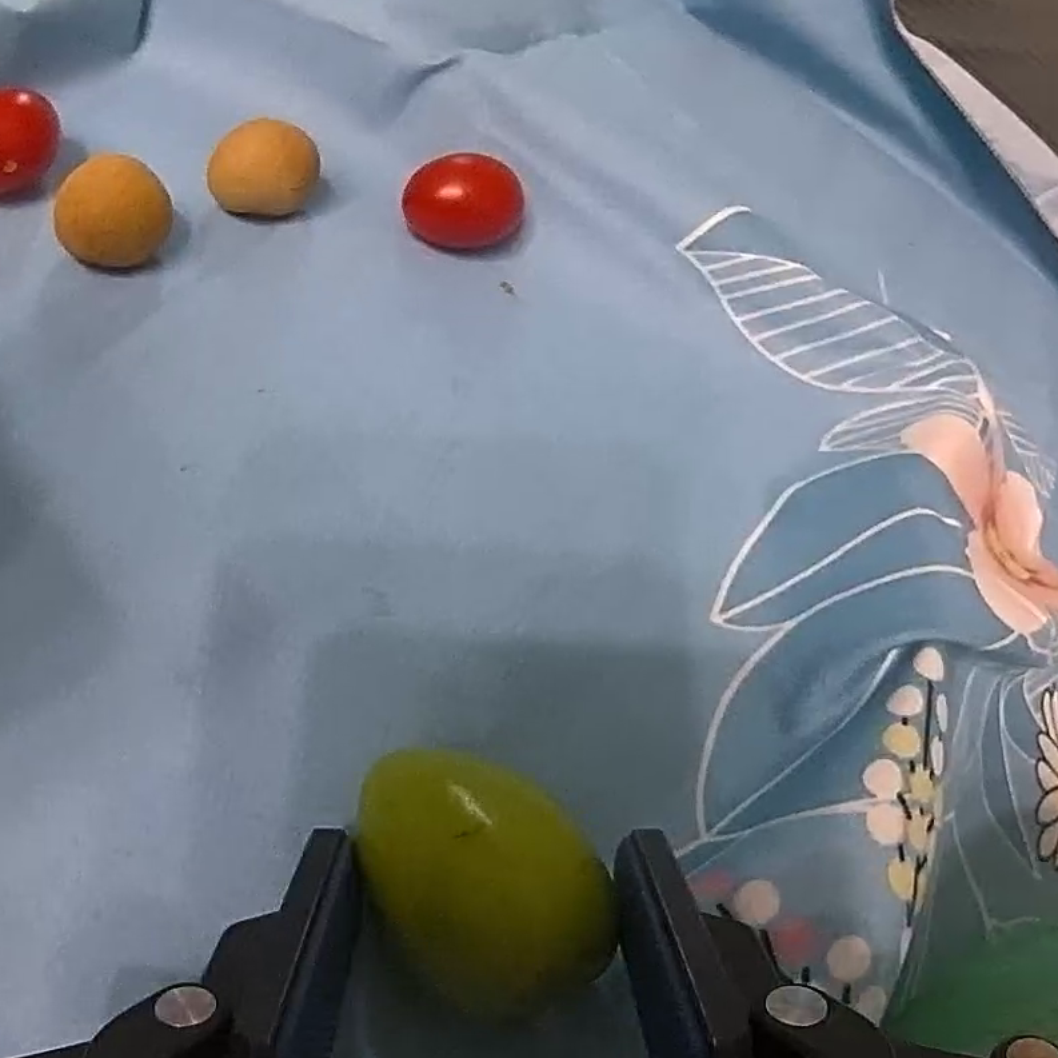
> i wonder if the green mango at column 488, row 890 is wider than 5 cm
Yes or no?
no
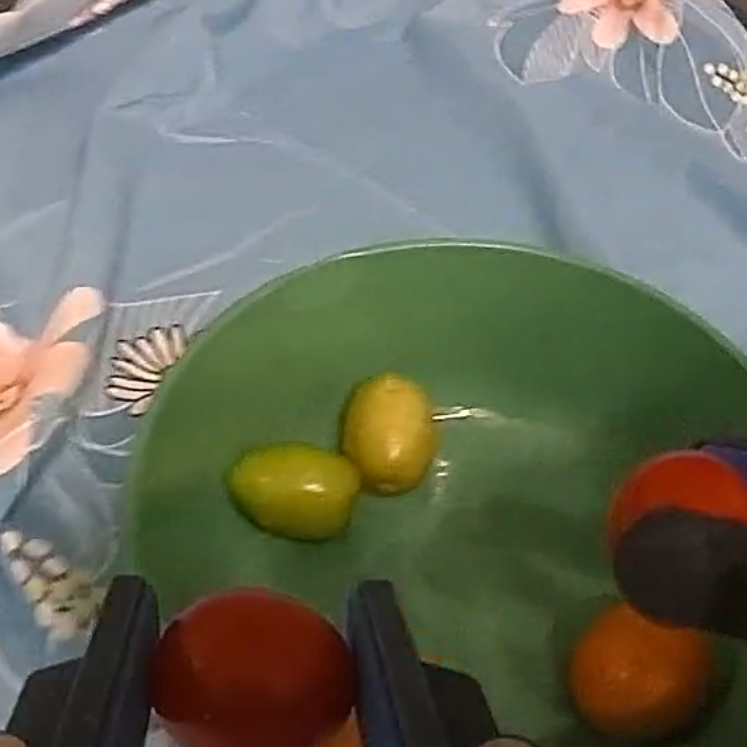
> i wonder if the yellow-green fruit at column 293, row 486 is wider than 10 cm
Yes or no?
no
